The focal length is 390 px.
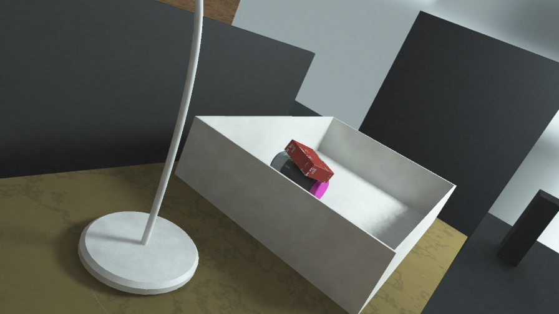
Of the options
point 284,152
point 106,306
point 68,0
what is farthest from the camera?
point 284,152

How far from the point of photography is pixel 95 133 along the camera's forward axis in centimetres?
81.4

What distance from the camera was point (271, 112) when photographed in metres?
1.293

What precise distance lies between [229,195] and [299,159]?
0.187 meters

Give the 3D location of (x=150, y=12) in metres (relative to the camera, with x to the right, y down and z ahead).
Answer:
(-0.253, -0.285, 0.766)

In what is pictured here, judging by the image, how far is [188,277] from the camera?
0.477m

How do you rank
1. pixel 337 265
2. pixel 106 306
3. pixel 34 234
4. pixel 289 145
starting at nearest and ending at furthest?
1. pixel 106 306
2. pixel 34 234
3. pixel 337 265
4. pixel 289 145

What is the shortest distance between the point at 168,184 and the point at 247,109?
0.549m

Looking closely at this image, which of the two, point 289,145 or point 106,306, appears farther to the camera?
point 289,145

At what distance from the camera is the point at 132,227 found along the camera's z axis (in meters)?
0.511

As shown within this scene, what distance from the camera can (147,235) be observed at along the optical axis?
48.4 cm

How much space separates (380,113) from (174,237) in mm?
1107

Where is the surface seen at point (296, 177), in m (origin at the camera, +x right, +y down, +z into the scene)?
(0.035, 0.044, 0.837)

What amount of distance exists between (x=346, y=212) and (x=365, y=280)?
34.2 cm

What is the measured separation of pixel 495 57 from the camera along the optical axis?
4.089 ft

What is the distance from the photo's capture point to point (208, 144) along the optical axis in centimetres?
67.5

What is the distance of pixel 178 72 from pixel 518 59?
1.031 metres

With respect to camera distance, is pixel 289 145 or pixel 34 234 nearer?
pixel 34 234

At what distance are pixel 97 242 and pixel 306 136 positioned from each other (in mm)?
724

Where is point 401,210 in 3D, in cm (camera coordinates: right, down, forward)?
(32.5, 14.4, 104.1)

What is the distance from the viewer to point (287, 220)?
60.5 cm

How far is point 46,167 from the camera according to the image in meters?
0.769

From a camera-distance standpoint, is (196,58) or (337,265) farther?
(337,265)
